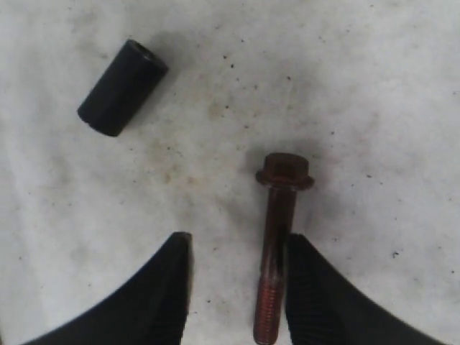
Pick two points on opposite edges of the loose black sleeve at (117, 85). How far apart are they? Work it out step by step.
Physical span ≈ 1.7 cm
Edge pixels: (102, 75), (142, 104)
Span in the image = √((142 - 102)² + (104 - 75)²) = 49 px
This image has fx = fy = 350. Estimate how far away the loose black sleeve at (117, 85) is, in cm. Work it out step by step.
Distance from the camera = focal length · physical span / span in the image = 350 · 1.7 / 49 = 12.1 cm
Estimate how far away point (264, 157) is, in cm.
13.8
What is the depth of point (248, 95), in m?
0.137
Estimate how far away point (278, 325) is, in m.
0.139
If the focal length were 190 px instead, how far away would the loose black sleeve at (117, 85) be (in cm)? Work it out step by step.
Distance from the camera = focal length · physical span / span in the image = 190 · 1.7 / 49 = 6.6 cm
